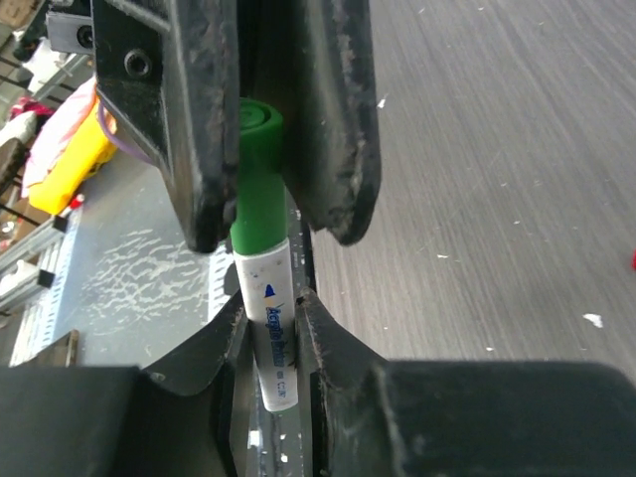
Give the depth of point (451, 304) relative to the camera.
[a] 18 cm
[b] 32 cm
Answer: b
How far away from the viewer does point (10, 163) sit?
[a] 799 cm
[b] 390 cm
[c] 190 cm
Answer: c
What's the camera's distance to point (416, 267)?
[a] 13 cm
[b] 35 cm
[c] 22 cm
Answer: b
Give the 3D distance separating point (451, 304) and point (416, 267).
[a] 2 cm
[b] 8 cm
[c] 4 cm
Answer: c
